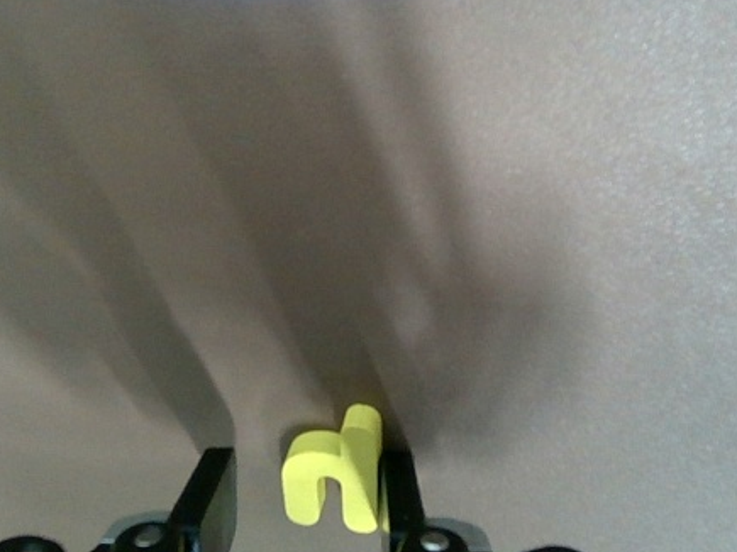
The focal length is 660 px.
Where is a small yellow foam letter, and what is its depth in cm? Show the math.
Location: (343, 456)
Edge pixels: (284, 465), (377, 469)
Size in the image = √((377 - 284)² + (469 - 465)²) = 93 px
Actual size ≈ 2.2 cm
Depth = focal length × actual size / size in the image = 660 × 2.2 / 93 = 15.6 cm
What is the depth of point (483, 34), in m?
0.107
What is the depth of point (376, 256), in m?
0.130
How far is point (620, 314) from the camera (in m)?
0.125
